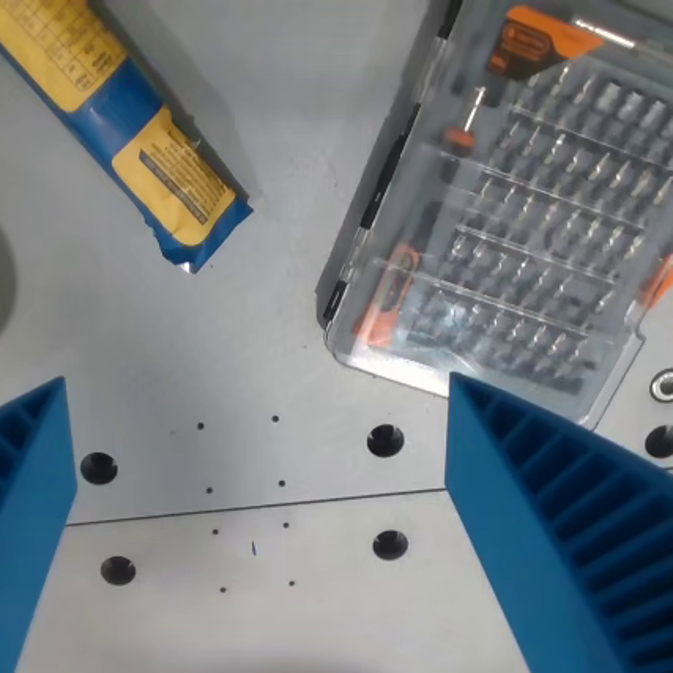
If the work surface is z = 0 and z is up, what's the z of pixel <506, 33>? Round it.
It's 0.02 m up.
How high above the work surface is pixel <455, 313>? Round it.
It's 0.02 m up.
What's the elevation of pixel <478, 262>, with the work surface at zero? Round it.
Its height is 0.02 m.
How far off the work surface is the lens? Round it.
The camera is at 0.41 m.
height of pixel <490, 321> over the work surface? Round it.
Its height is 0.02 m.
